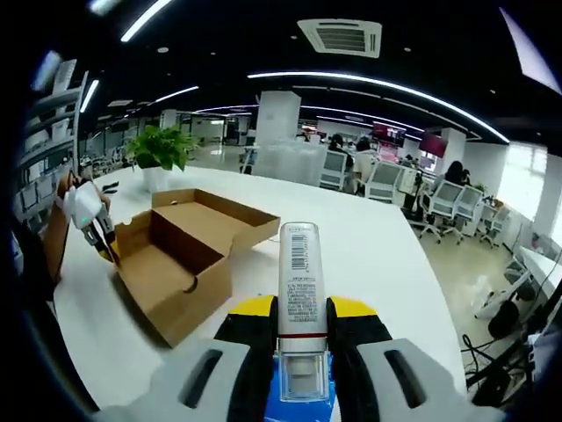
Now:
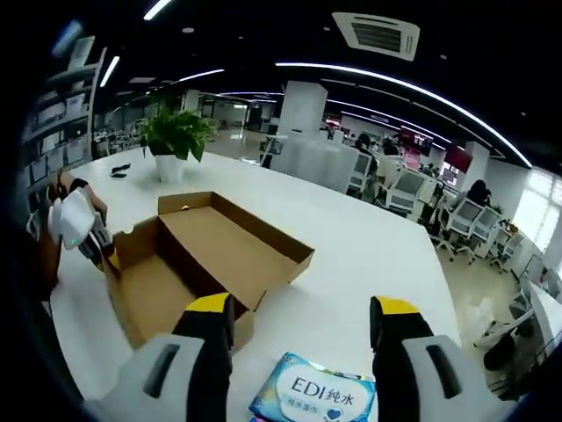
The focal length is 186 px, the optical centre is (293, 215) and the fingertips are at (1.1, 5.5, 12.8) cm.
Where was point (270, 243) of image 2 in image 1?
[242, 219]
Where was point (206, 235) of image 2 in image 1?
[192, 217]
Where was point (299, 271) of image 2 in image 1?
[266, 235]
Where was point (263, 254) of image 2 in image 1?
[237, 226]
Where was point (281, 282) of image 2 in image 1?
[250, 239]
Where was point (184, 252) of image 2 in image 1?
[177, 231]
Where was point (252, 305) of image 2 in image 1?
[226, 252]
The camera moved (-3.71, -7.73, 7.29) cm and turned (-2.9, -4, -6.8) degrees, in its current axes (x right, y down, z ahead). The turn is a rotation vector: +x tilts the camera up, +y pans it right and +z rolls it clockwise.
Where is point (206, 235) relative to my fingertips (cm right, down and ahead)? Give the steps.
In image 1: (192, 217)
Lens distortion: too large to triangulate
Estimated depth ≈ 32.4 cm
Right of the camera ≈ -16.4 cm
Down from the camera ≈ 3.8 cm
From the fingertips = (right, down, depth) - fingertips = (-16.4, 3.8, 32.4) - (1.1, 5.5, 12.8) = (-17.5, -1.7, 19.6) cm
Between the fingers? no
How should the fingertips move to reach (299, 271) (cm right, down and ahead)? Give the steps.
In image 1: (266, 235)
Lens distortion: small
With the camera's turn undone = (266, 235) rotated by (2.9, 4, 6.8) degrees = (278, 223)
Shift in y = 223 - 271 = -48 px
Pixels from centre = 223 - 215 = 8 px
Depth = (focal length * move down - pixels from centre * move ahead) / shift = (186 * (-7.73) - 8 * 7.29) / (-48) = (-1437.78 - 58.32) / (-48) = -1496.1 / (-48) = 31.2 cm
Right of the camera ≈ 1.1 cm
Down from the camera ≈ 9.7 cm
From the fingertips = (right, down, depth) - fingertips = (1.1, 9.7, 31.2) - (1.1, 5.5, 12.8) = (0.0, 4.2, 18.4) cm
Between the fingers? no
